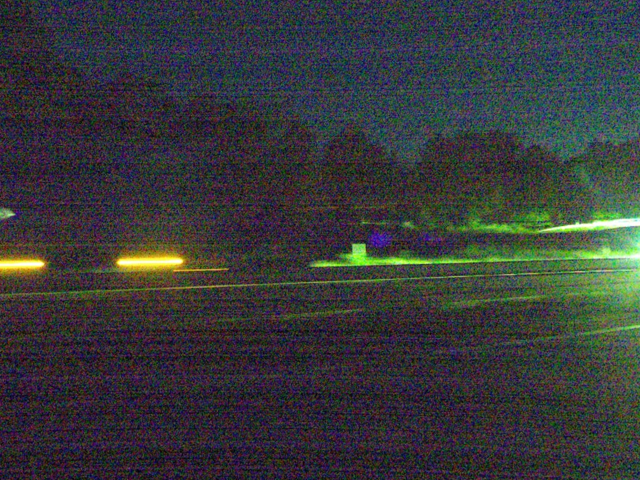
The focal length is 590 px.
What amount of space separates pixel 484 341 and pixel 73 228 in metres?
9.42

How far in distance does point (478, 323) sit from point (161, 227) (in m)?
8.24

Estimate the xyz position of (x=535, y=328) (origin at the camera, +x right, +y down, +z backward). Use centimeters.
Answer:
(316, 126, -943)

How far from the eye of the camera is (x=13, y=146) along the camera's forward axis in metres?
12.1

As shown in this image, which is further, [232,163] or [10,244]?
[232,163]

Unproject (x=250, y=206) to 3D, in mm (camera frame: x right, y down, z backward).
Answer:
(-1950, -887, -16160)

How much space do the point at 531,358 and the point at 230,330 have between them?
12.9 feet

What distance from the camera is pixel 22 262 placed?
1235 centimetres

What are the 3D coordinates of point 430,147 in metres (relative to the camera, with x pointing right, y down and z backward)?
(13.29, -10.93, -75.04)

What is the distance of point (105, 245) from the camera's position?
533 inches

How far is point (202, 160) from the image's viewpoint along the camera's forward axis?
15.2 metres

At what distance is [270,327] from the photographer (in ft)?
25.6

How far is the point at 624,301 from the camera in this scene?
1290cm

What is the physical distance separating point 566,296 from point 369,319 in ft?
17.4

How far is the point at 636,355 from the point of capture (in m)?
7.86

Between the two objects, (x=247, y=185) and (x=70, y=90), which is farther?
(x=70, y=90)

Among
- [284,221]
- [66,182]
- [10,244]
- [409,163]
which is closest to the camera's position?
[10,244]

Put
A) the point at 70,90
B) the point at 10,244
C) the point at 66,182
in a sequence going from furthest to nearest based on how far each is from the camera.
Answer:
the point at 70,90, the point at 66,182, the point at 10,244

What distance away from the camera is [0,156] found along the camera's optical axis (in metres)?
12.0

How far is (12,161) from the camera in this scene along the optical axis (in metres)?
12.2

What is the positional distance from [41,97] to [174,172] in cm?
1434

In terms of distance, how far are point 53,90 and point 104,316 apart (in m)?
23.3
